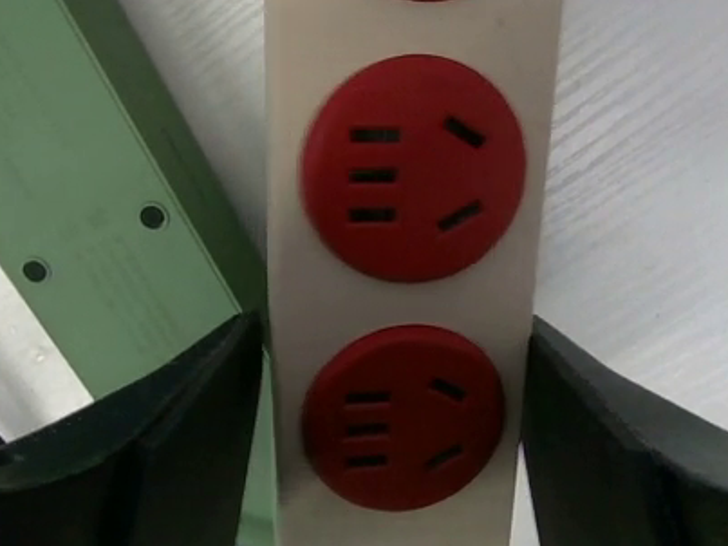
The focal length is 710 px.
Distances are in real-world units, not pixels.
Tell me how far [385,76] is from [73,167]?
83 millimetres

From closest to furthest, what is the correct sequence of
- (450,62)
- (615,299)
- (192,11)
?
(450,62) < (192,11) < (615,299)

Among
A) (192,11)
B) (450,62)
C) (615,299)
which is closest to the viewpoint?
(450,62)

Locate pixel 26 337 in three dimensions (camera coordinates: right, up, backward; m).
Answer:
(-0.097, -0.018, -0.208)

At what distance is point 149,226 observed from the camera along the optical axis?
158 millimetres

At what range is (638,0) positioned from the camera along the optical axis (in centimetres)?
16.4

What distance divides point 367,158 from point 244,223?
0.089 metres

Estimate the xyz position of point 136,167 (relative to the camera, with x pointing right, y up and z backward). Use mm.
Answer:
(-48, 23, -152)

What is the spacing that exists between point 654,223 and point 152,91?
5.17 inches

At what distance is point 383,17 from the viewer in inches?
3.90

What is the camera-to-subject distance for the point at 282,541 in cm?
13.5

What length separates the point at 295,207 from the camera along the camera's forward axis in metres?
0.110

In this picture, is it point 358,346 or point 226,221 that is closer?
point 358,346

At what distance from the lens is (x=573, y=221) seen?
186 millimetres

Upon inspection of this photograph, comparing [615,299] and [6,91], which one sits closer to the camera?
[6,91]

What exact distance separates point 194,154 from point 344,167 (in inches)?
3.17

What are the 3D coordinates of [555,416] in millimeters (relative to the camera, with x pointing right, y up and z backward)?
(30, -22, -110)

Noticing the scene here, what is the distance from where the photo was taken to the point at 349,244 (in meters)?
0.110

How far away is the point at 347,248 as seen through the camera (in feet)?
0.361

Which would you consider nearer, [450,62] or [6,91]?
[450,62]

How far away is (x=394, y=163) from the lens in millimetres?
105

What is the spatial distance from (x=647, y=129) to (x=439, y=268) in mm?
94
